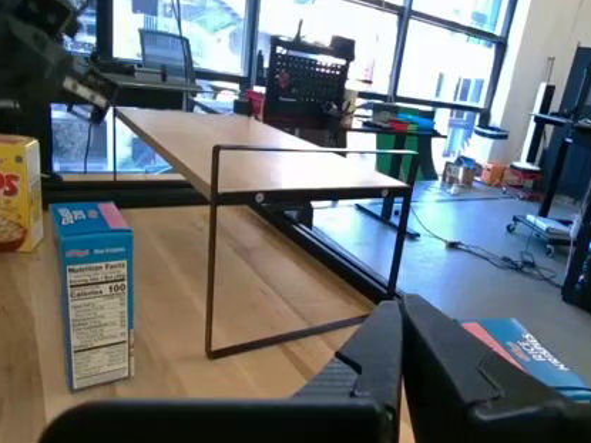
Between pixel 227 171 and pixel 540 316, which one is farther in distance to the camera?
pixel 540 316

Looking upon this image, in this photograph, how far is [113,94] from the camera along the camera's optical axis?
1.910 ft

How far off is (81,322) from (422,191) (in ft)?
14.945

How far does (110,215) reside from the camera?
354 mm

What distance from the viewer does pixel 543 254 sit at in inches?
129.96

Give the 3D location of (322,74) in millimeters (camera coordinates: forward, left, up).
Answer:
(2483, -152, 784)

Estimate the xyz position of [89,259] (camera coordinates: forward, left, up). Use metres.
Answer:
(0.323, 0.134, -0.025)

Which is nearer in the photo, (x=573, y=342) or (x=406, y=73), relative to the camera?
(x=573, y=342)

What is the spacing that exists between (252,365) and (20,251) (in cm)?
32.3

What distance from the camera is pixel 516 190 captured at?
190.28 inches

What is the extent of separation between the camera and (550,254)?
3323 mm

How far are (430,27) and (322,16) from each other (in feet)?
3.911

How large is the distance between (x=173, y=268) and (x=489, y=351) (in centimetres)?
51.6

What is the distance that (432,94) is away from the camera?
4606 millimetres

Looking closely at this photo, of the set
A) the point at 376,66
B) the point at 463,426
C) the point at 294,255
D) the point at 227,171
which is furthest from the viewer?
the point at 376,66

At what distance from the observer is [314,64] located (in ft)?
8.012

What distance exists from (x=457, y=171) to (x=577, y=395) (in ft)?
16.069

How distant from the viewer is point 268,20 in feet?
12.007

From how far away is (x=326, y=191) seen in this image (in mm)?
402

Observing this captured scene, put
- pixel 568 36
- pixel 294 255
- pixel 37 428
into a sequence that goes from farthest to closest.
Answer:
pixel 568 36
pixel 294 255
pixel 37 428

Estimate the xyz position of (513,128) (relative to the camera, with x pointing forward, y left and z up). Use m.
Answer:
(4.855, -2.414, 1.032)

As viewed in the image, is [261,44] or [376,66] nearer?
[261,44]

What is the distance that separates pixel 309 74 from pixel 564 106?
3.593 metres
